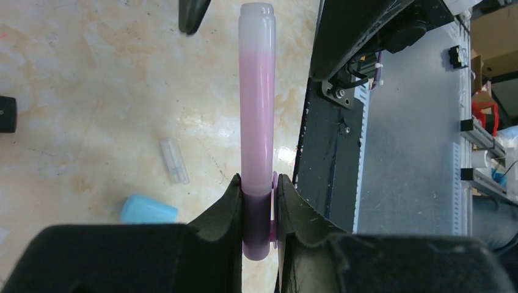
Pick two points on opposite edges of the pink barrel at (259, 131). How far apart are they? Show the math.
True size ≈ 1.4 cm
Edges: (240, 131), (273, 131)
Apparent size = 273 - 240 = 33 px
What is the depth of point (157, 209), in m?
0.212
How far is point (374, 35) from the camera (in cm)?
33.4
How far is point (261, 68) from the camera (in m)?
0.100
